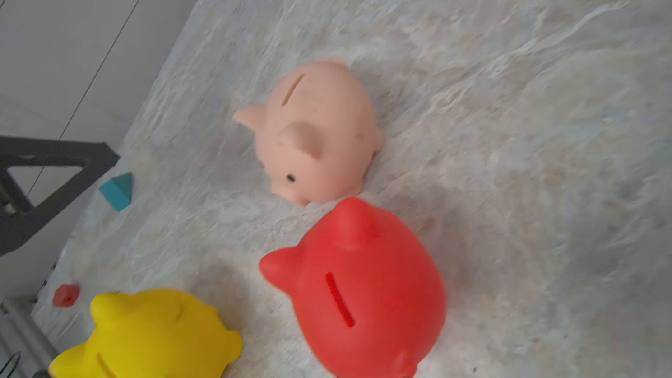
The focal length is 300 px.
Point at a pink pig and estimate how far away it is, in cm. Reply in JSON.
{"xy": [320, 138], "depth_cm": 24.0}
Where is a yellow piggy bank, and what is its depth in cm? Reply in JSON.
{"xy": [155, 356], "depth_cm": 24.4}
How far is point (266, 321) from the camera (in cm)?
31.9
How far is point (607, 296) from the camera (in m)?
0.21
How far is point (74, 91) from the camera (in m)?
0.55
